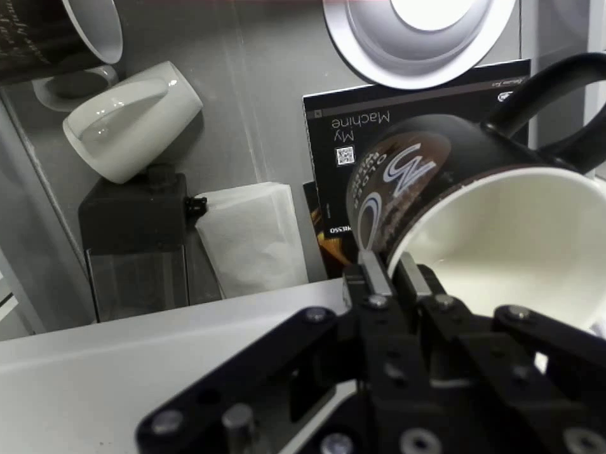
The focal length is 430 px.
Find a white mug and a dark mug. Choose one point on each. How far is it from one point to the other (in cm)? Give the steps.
White mug: at (135, 120), depth ≈ 35.4 cm
Dark mug: at (21, 38), depth ≈ 31.1 cm
Gap across the image ≈ 8.1 cm
Depth gap = 35.4 - 31.1 = 4.3 cm
Distance = √(gap across the image² + depth gap²) = √(8.1² + 4.3²) = 9.2 cm
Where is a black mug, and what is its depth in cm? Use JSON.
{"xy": [491, 216], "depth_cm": 20.9}
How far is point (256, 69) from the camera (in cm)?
39.9
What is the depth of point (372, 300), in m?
0.12
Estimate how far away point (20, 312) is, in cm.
43.4
